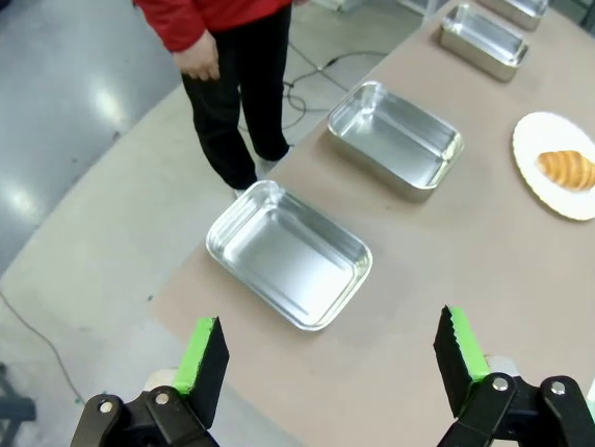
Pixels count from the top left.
- Of pixel (156, 67) and pixel (347, 154), which lies nearer to the camera?
= pixel (347, 154)
- Of pixel (346, 196) and pixel (1, 102), which lies nearer to the camera?
= pixel (346, 196)
- Of pixel (409, 84) and pixel (541, 342), which lies nearer to the camera?
= pixel (541, 342)
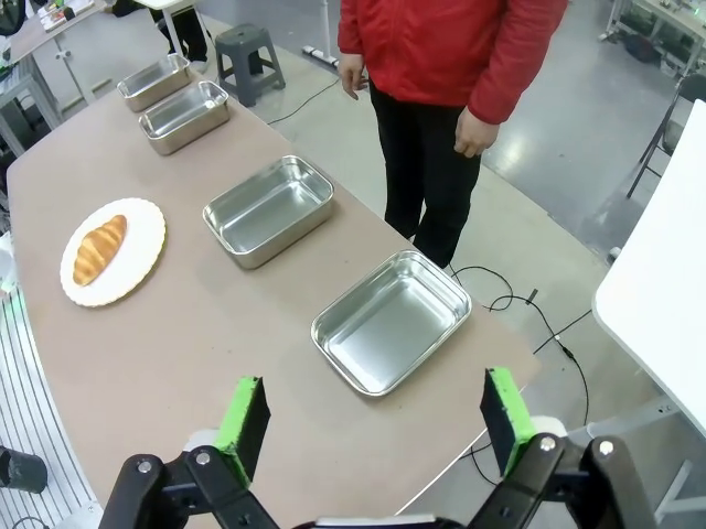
- Of pixel (366, 179) and pixel (650, 239), which lies nearer to the camera?
= pixel (650, 239)
- Of pixel (453, 391) and pixel (468, 41), which lies nearer to the camera?
= pixel (453, 391)
- Of pixel (161, 330) and pixel (290, 103), which lies nearer to the camera?
= pixel (161, 330)
